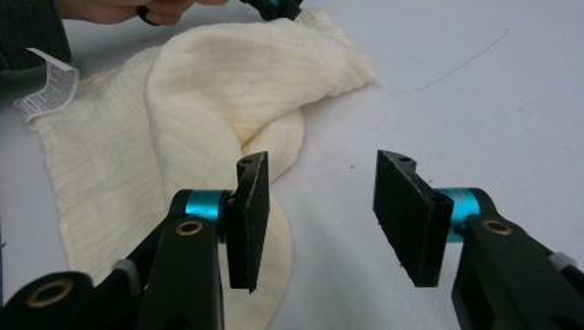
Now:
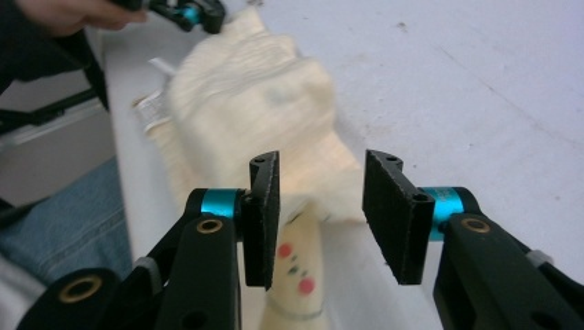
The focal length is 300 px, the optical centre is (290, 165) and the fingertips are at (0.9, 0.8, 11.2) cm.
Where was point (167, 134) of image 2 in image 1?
[48, 120]
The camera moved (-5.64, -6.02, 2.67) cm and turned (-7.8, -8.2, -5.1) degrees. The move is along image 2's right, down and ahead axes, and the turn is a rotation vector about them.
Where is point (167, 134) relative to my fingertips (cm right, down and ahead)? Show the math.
Same point in image 1: (48, 120)
Lens distortion: small
Without the rotation = (48, 120) rotated by (7.8, 8.2, 5.1) degrees = (112, 65)
Disparity in y = 65 - 134 = -69 px
Pixels from centre = 65 - 165 = -100 px
Depth = (focal length * move down - pixels from centre * move ahead) / disparity = (300 * (-6.02) - (-100) * 2.67) / (-69) = (-1806 - (-267)) / (-69) = -1539 / (-69) = 22.3 cm
Right of the camera = (x - centre x) * depth / focal length = (167 - 290) * 22.3 / 300 = -9.1 cm
Down from the camera = (y - centre y) * depth / focal length = (134 - 165) * 22.3 / 300 = -2.3 cm
From the fingertips = (right, down, depth) - fingertips = (-9.1, -2.3, 22.3) - (0.9, 0.8, 11.2) = (-10.0, -3.1, 11.1) cm
Between the fingers? no
